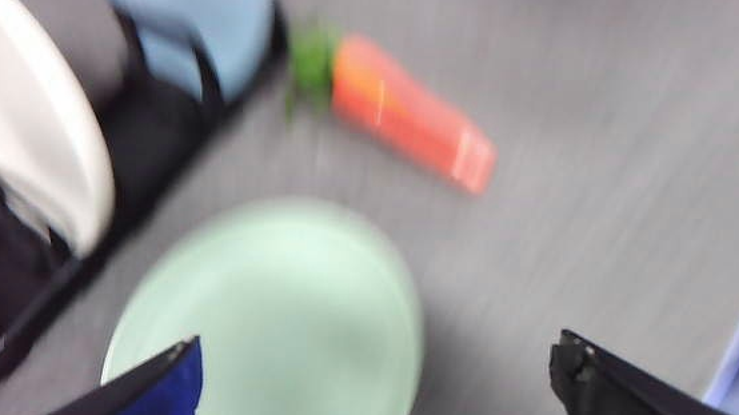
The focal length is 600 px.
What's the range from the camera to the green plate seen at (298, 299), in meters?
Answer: approximately 0.410 m
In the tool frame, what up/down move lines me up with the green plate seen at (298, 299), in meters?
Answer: down 0.116 m
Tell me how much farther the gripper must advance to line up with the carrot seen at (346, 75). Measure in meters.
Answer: approximately 0.347 m
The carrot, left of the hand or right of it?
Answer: left
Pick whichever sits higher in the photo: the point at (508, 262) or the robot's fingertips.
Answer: the point at (508, 262)
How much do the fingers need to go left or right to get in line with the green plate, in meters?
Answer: left 0.056 m
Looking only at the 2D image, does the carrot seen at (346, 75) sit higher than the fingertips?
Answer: yes
